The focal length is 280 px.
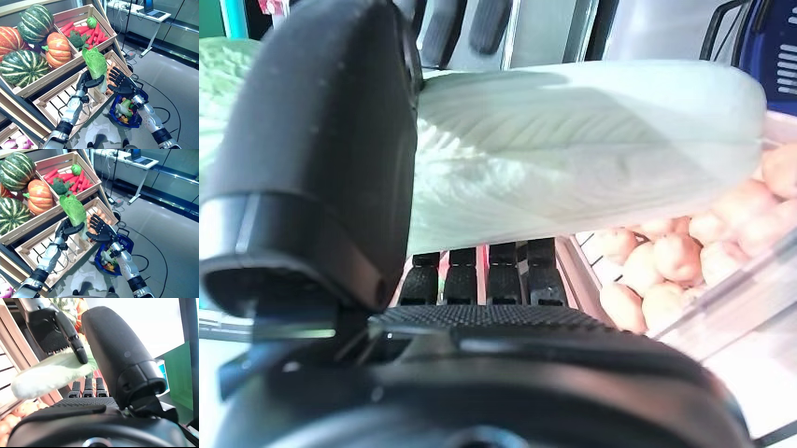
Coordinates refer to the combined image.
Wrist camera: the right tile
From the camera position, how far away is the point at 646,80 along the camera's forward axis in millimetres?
92

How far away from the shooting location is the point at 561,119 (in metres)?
0.10

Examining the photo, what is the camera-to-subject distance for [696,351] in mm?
302

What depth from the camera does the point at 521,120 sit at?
9.5 centimetres

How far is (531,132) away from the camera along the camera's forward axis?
0.10 metres

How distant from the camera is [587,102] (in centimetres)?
9.5

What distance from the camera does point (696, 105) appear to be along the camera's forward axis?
92mm

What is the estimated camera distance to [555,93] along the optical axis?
3.75 inches

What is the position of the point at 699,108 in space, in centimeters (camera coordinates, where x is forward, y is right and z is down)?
(9.2, 7.6, -3.9)
